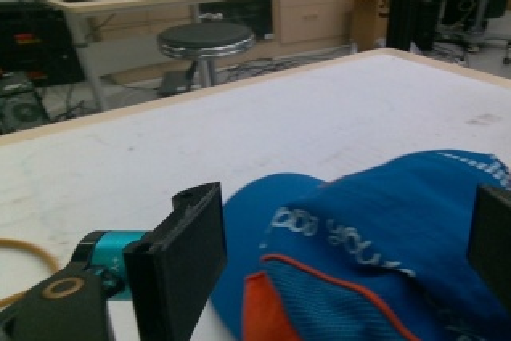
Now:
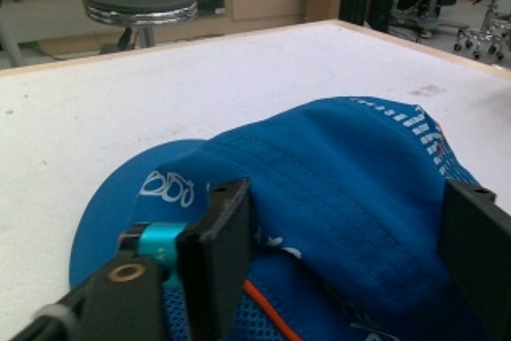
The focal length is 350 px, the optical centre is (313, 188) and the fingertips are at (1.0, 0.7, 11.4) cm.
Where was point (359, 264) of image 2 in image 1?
[457, 283]
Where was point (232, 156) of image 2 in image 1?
[353, 201]
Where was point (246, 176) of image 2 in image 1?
[366, 216]
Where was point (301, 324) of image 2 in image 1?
[413, 325]
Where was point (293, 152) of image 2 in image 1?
[402, 199]
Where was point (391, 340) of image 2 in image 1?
[478, 340]
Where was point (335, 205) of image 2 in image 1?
[437, 238]
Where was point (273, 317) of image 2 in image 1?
[393, 320]
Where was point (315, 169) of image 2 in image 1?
[420, 212]
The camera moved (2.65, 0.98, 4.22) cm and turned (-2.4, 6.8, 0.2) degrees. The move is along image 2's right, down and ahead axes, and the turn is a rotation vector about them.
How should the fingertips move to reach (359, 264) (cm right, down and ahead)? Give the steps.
Match in image 1: (457, 283)
Lens distortion: small
Corrected for the turn = (457, 283) rotated by (2.4, -6.8, -0.2) degrees = (410, 264)
Disparity in x = 410 - 359 = 51 px
Pixels from centre = 410 - 313 = 97 px
Depth = (focal length * move right - pixels from centre * move ahead) / disparity = (350 * 2.65 - 97 * 4.22) / 51 = (927.5 - 409.34) / 51 = 518.16 / 51 = 10.2 cm
Right of the camera = (x - centre x) * depth / focal length = (359 - 313) * 10.2 / 350 = 1.3 cm
Down from the camera = (y - centre y) * depth / focal length = (264 - 188) * 10.2 / 350 = 2.2 cm
From the fingertips = (right, down, depth) - fingertips = (1.3, 2.2, 10.2) - (1.0, 0.7, 11.4) = (0.3, 1.5, -1.2) cm
Would closing now pinch that exact spot? maybe
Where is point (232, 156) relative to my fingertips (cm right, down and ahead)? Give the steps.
Match in image 1: (353, 201)
Lens distortion: small
Corrected for the turn = (353, 201) rotated by (2.4, -6.8, -0.2) degrees = (311, 186)
Disparity in x = 311 - 232 = 79 px
Pixels from centre = 311 - 313 = -2 px
Depth = (focal length * move right - pixels from centre * move ahead) / disparity = (350 * 2.65 - (-2) * 4.22) / 79 = (927.5 - (-8.44)) / 79 = 935.94 / 79 = 11.8 cm
Right of the camera = (x - centre x) * depth / focal length = (232 - 313) * 11.8 / 350 = -2.7 cm
Down from the camera = (y - centre y) * depth / focal length = (156 - 188) * 11.8 / 350 = -1.1 cm
From the fingertips = (right, down, depth) - fingertips = (-2.7, -1.1, 11.8) - (1.0, 0.7, 11.4) = (-3.7, -1.8, 0.4) cm
Would closing now pinch that exact spot? maybe
